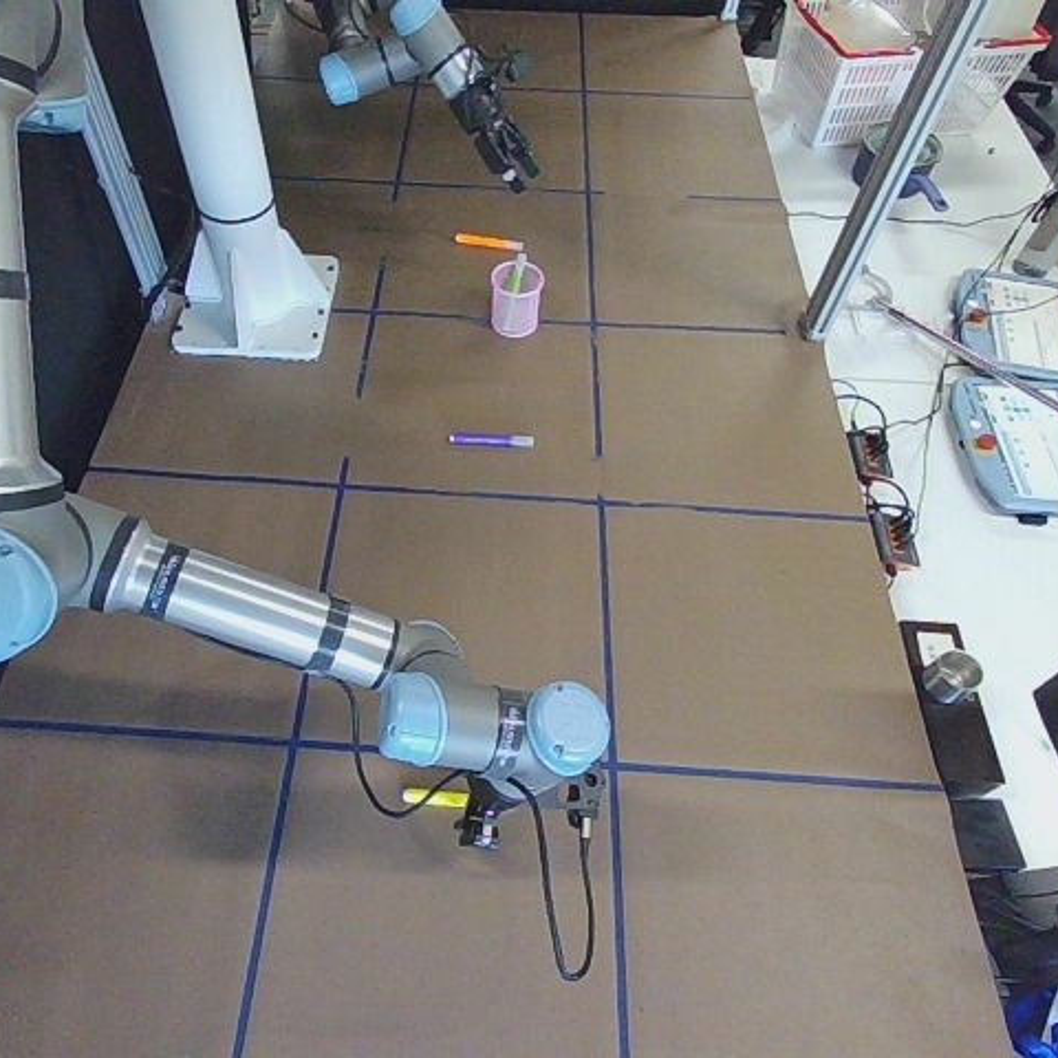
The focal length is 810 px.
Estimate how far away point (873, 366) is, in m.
1.55
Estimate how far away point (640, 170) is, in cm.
175.5
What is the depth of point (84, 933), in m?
0.90
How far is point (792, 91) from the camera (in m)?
2.01
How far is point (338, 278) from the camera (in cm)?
152.6
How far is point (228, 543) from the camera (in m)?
1.20
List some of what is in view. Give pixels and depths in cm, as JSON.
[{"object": "aluminium frame post", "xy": [946, 42], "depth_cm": 102.7}, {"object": "black box under cup", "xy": [962, 737], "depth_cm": 106.8}, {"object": "small steel cup", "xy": [948, 679], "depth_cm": 108.1}, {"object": "white red plastic basket", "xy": [847, 69], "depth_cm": 179.4}, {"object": "long metal rod", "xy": [911, 322], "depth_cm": 159.7}, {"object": "grey water bottle", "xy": [1048, 234], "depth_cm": 162.7}]
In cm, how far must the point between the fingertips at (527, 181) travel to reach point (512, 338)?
26.0
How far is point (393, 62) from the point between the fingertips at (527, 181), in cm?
28.6
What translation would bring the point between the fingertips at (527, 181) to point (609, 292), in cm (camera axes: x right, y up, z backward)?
17.2, -12.1, -20.7
